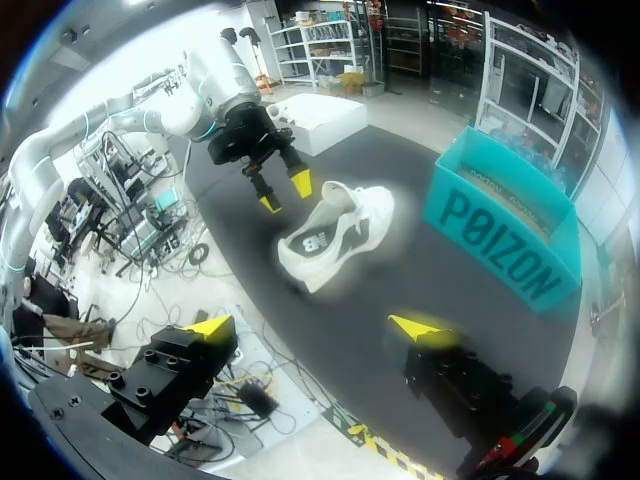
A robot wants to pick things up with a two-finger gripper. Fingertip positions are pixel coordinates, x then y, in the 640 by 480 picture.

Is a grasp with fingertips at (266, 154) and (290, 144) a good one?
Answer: No

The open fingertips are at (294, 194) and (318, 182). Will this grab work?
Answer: No

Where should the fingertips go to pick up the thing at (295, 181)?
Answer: [[277, 157], [302, 147]]

